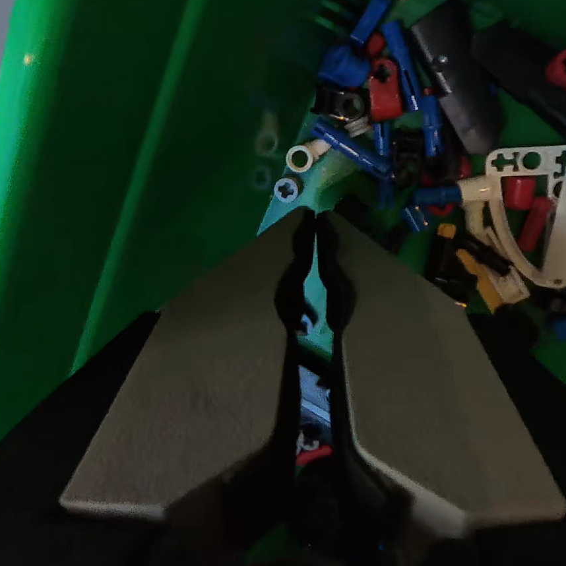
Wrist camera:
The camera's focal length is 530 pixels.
depth reading for the point at (13,421) (centimeters) = 9.9
depth reading for the point at (344,187) (centimeters) = 15.6
depth reading for the point at (55,494) (centimeters) = 6.9
depth reading for the point at (238,24) (centimeters) = 9.1
depth reading for the point at (562,41) (centimeters) = 11.5
depth reading for the point at (534,533) (centimeters) = 6.2
dist the point at (562,41) to the point at (13,421) (centimeters) = 13.8
